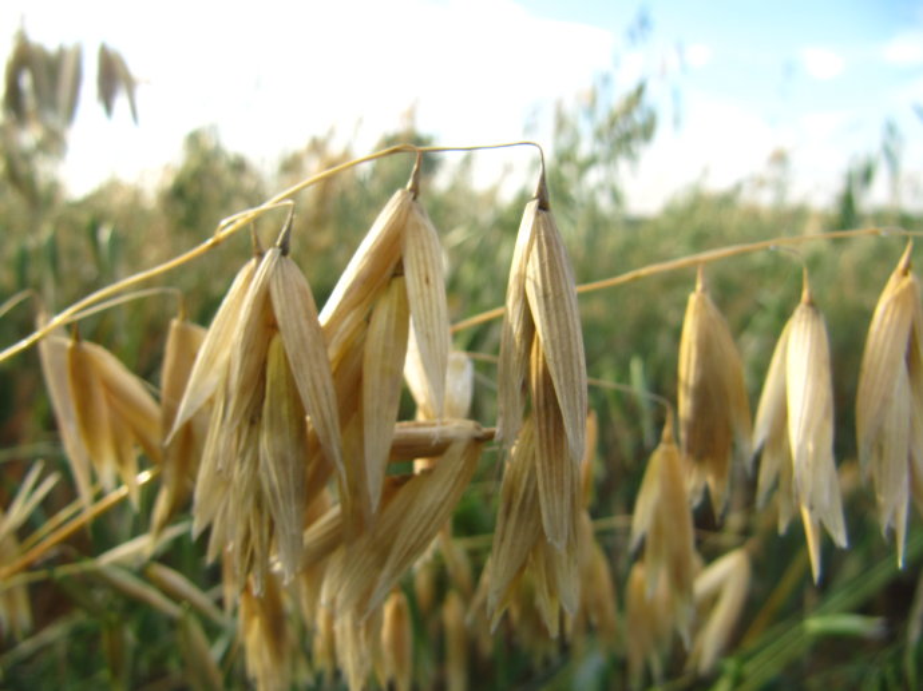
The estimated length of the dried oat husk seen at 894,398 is 3 cm.
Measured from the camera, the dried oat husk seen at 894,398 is 10 cm away.
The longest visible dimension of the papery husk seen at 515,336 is 2 cm.
